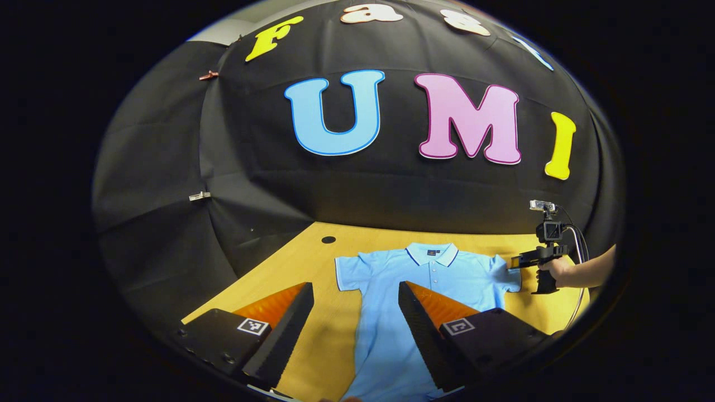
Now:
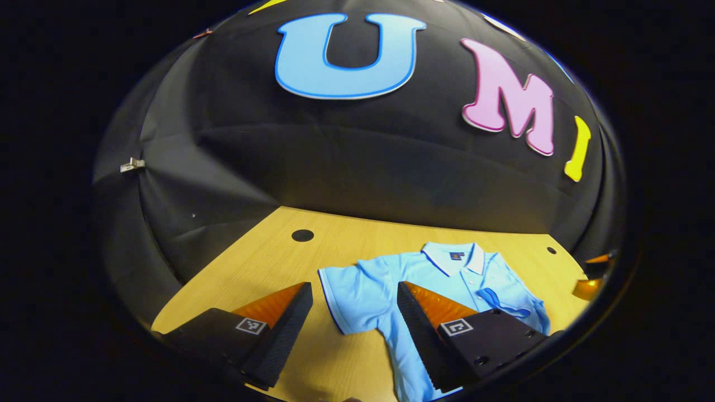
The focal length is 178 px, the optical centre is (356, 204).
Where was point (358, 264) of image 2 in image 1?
[359, 255]
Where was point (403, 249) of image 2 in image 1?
[393, 247]
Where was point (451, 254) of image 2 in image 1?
[428, 251]
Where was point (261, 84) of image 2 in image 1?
[288, 141]
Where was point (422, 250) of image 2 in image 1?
[406, 248]
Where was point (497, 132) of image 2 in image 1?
[452, 158]
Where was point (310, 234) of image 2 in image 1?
[333, 239]
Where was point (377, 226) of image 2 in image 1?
[379, 233]
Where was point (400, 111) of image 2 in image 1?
[377, 158]
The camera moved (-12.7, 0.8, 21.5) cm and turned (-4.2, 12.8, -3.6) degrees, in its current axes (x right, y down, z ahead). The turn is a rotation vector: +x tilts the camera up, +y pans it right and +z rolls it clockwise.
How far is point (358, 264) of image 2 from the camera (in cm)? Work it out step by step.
Same point in image 1: (359, 255)
Lens distortion: too large to triangulate
Depth ≈ 32.9 cm
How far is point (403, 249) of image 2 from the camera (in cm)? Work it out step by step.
Same point in image 1: (393, 247)
Lens distortion: too large to triangulate
Depth ≈ 39.4 cm
